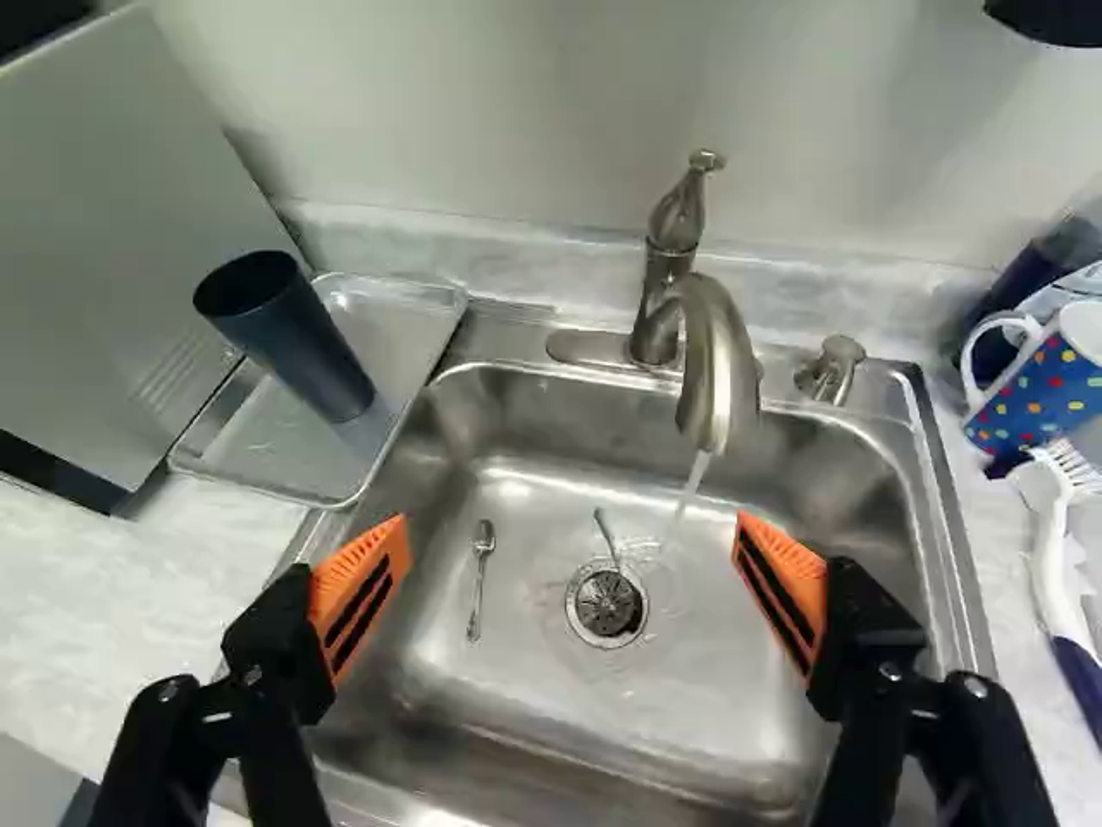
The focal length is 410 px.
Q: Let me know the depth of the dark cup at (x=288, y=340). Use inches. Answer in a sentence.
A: Measured from the camera, the dark cup at (x=288, y=340) is 14.3in away.
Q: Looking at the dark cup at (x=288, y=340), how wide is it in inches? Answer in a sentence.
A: The real width of the dark cup at (x=288, y=340) is roughly 3.0in.
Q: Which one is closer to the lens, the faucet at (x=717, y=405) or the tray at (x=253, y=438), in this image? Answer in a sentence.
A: Of the faucet at (x=717, y=405) and the tray at (x=253, y=438), nearest the camera position is the faucet.
